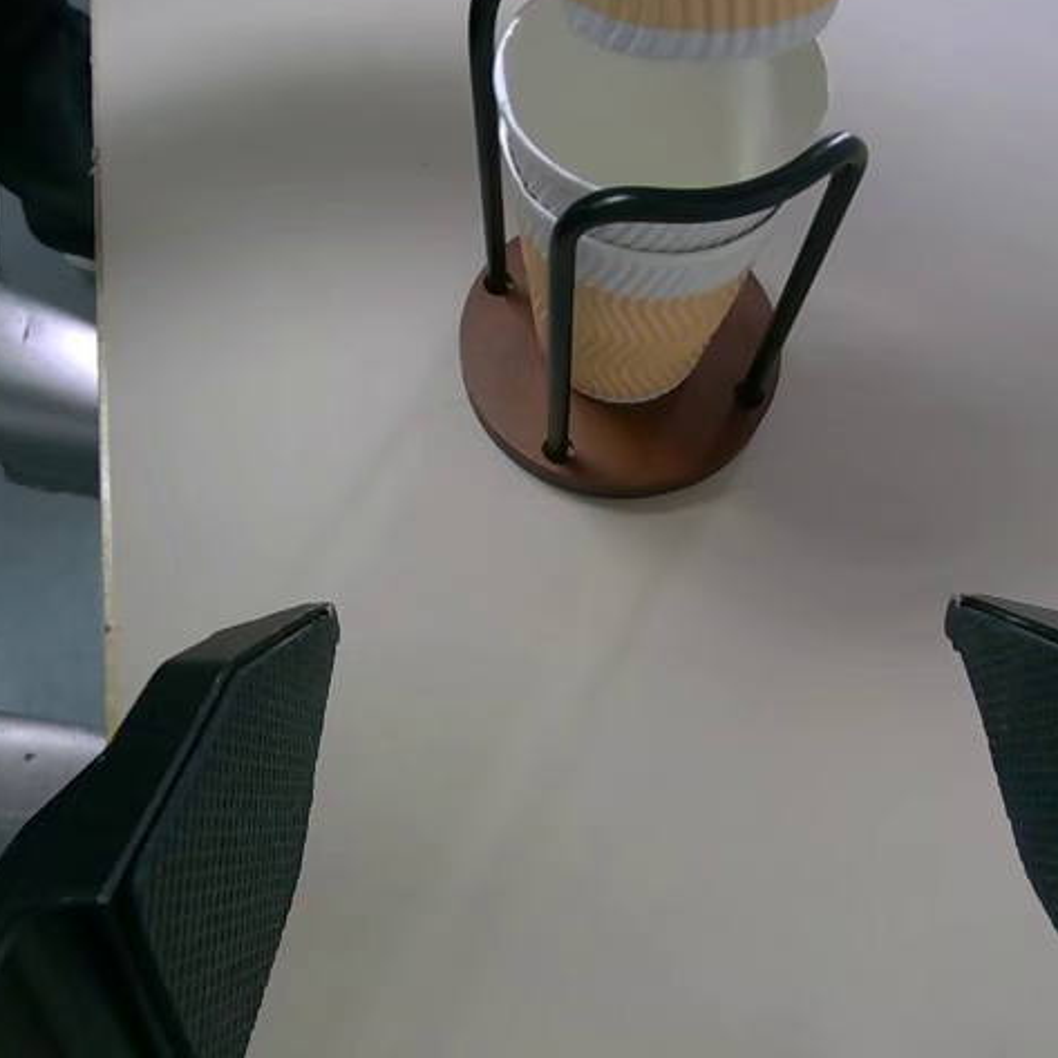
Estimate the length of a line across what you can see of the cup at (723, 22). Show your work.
Actual size ≈ 4.8 cm
Endpoints: (571, 22), (828, 22)
Size in pixels = 828 − 571 = 257 px
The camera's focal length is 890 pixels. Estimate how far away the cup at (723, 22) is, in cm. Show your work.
Depth = focal length × actual size / size in pixels = 890 × 4.8 / 257 = 16.6 cm
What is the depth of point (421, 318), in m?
0.30
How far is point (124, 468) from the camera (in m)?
0.28
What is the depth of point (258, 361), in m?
0.30
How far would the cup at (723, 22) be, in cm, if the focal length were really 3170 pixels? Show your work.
Depth = focal length × actual size / size in pixels = 3170 × 4.8 / 257 = 59.2 cm
